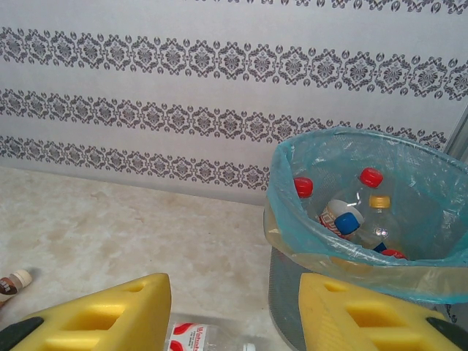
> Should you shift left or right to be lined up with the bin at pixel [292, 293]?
right
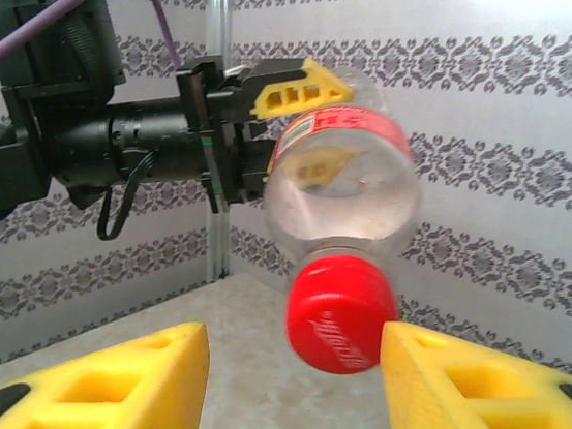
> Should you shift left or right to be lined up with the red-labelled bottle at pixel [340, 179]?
right
